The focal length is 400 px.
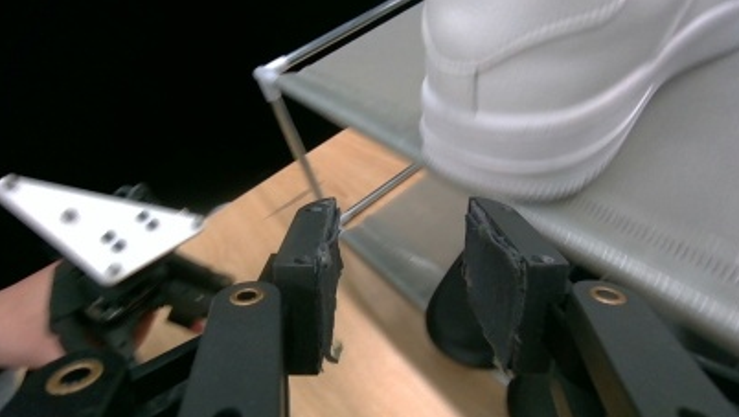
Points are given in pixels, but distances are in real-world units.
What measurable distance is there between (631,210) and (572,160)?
32 millimetres

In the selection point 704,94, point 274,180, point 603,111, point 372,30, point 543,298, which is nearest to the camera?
point 543,298

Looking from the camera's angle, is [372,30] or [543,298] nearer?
[543,298]

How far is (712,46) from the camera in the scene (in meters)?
0.20

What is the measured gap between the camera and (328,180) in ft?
1.74

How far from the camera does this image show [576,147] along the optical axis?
0.15 metres

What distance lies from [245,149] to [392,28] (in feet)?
2.28

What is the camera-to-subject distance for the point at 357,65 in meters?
0.31

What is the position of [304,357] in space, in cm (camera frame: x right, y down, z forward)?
(-1.2, 2.8, 7.6)

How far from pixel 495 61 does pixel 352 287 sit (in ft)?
1.00

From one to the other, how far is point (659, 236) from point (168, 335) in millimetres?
435

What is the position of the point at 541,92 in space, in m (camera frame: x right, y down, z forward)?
(0.057, -0.039, 0.133)

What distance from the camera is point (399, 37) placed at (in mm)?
329

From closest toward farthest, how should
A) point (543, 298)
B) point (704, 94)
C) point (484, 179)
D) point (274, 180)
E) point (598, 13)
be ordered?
point (543, 298) < point (598, 13) < point (484, 179) < point (704, 94) < point (274, 180)

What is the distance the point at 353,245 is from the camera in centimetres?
43.2

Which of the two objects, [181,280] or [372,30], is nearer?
[181,280]

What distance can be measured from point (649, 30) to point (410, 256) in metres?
0.30

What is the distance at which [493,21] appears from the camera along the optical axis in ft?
0.41

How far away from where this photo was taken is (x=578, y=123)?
0.14 m

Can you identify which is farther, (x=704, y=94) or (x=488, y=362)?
(x=488, y=362)

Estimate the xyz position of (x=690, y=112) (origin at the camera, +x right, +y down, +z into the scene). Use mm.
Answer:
(151, -45, 186)

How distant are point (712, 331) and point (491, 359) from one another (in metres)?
0.18

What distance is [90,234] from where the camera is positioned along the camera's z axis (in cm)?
19.7
